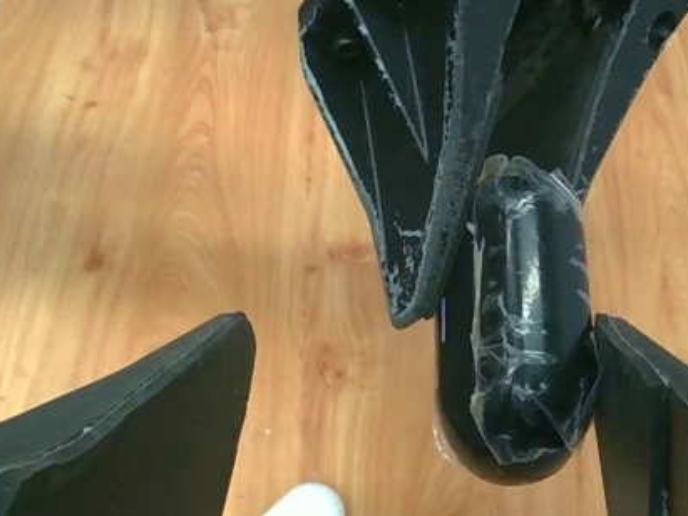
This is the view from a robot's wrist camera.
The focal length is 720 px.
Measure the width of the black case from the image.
Approximately 1.3 in.
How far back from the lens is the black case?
Approximately 5.4 in.
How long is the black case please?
Approximately 2.7 in.
